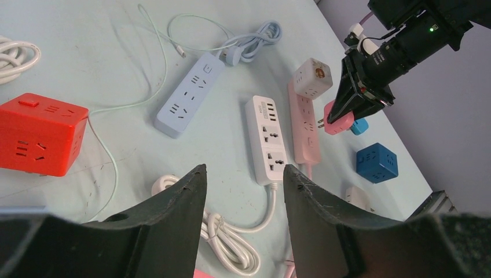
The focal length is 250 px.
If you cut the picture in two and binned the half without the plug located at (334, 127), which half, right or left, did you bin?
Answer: Left.
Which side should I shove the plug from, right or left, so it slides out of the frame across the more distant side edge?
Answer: Right.
